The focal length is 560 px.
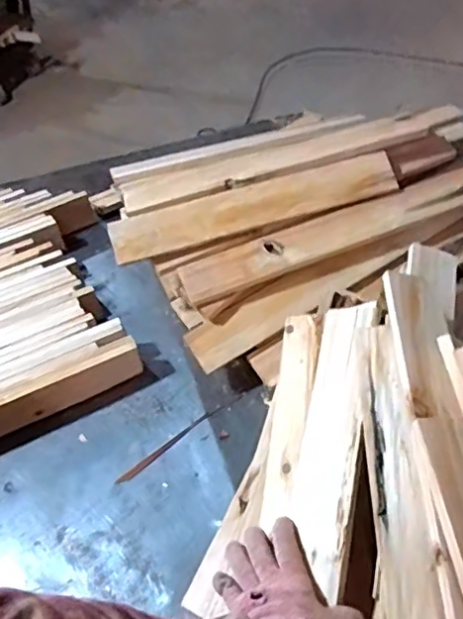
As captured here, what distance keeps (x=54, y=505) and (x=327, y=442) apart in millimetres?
385

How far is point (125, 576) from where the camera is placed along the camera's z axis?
66.9 cm

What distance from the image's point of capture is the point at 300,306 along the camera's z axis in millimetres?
843

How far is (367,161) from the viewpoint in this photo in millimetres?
887

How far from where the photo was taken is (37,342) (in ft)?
2.79

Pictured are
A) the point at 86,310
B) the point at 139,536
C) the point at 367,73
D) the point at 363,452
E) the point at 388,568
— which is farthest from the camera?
the point at 367,73

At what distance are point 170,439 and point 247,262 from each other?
0.28 m

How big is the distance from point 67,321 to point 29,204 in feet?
1.09

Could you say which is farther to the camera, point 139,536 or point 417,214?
point 417,214

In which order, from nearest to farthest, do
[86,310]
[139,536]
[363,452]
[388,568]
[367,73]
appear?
1. [388,568]
2. [363,452]
3. [139,536]
4. [86,310]
5. [367,73]

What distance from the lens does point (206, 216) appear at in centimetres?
85.6

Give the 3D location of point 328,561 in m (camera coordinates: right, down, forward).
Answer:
(0.099, 0.254, 0.546)

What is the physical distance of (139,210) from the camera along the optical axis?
0.89 m

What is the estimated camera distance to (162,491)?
742mm

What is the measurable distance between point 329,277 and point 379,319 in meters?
0.18

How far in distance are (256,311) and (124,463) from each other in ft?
0.95

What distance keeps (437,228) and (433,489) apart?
490mm

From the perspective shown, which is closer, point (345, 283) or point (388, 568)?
point (388, 568)

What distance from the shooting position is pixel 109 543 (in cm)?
69.8

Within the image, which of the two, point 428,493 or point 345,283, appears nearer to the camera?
point 428,493

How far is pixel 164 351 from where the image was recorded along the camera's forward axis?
89.7 centimetres

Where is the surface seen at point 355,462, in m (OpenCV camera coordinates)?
(0.136, 0.167, 0.595)

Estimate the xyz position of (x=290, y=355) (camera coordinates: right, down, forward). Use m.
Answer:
(0.078, 0.061, 0.735)
